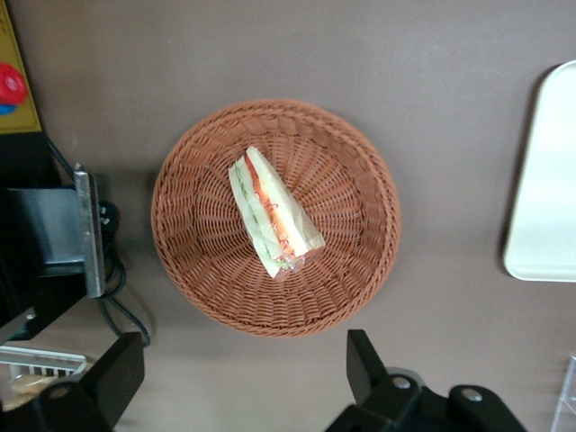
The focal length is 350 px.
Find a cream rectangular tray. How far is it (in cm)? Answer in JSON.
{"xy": [544, 180], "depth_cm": 42.3}
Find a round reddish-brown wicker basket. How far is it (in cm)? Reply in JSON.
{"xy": [346, 193], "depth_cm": 43.4}
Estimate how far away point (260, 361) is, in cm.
53.6
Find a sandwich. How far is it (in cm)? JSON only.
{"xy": [272, 211], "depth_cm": 36.0}
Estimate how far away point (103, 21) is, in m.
0.405
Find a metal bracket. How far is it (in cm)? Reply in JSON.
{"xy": [85, 229], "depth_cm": 39.6}
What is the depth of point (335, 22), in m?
0.390
